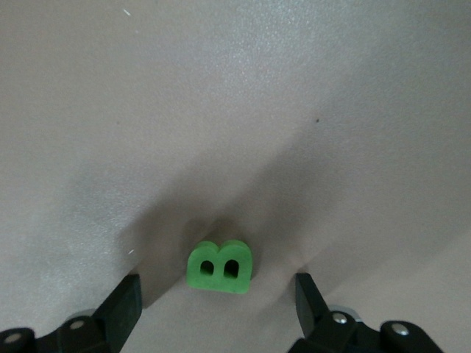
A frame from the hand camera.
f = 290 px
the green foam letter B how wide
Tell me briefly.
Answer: The green foam letter B: about 31 millimetres.
